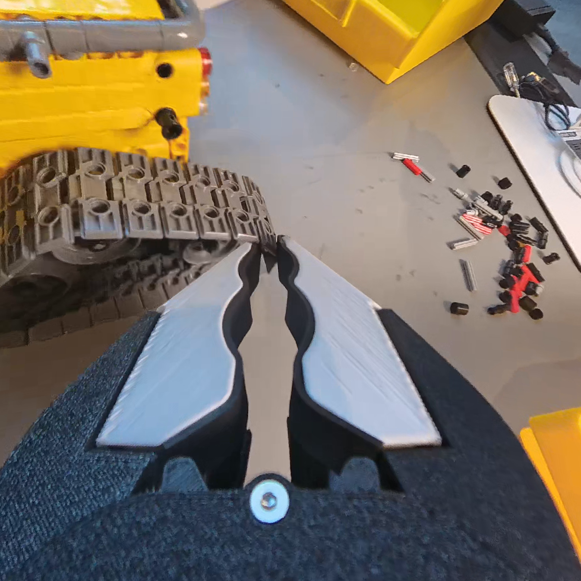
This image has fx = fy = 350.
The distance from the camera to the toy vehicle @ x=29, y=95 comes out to 9.3cm.
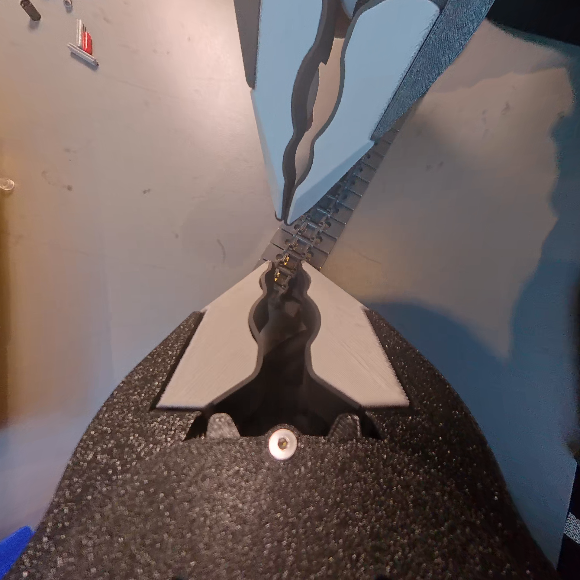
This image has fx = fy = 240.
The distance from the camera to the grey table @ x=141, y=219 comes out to 16.2cm.
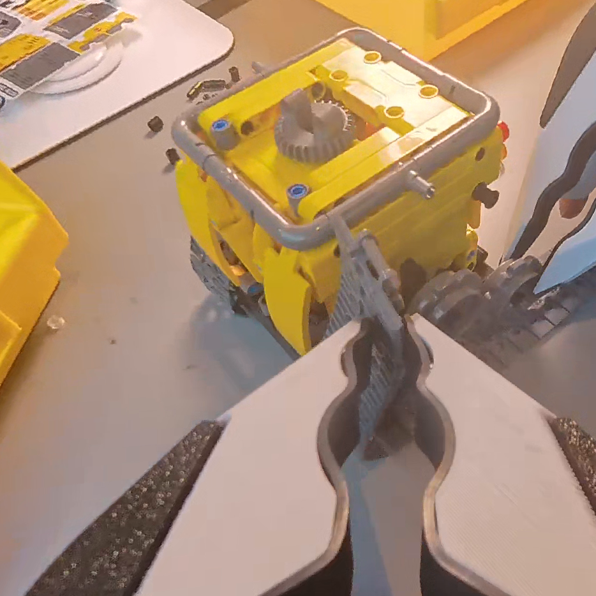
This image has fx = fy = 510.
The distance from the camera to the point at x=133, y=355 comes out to 30.1cm.
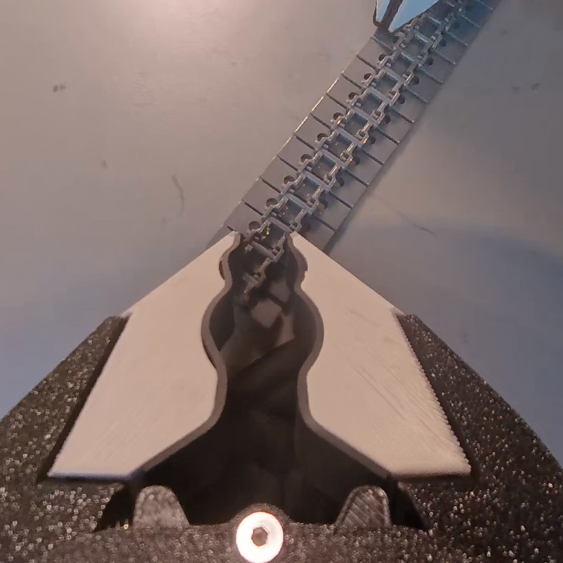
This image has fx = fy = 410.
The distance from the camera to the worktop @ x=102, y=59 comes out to 16.8cm.
